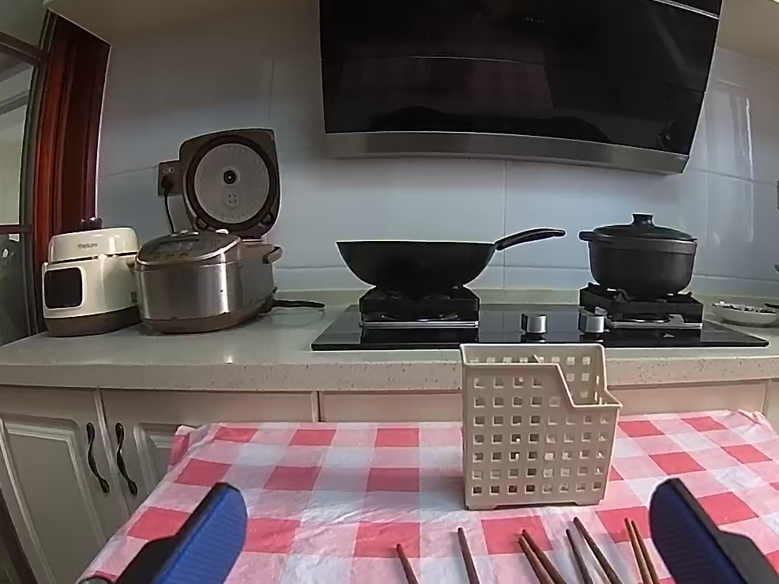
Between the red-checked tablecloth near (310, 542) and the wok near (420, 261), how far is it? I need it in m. 0.543 m
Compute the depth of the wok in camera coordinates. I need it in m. 0.826 m
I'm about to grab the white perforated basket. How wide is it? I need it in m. 0.146 m
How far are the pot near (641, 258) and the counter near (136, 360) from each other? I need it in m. 0.896 m
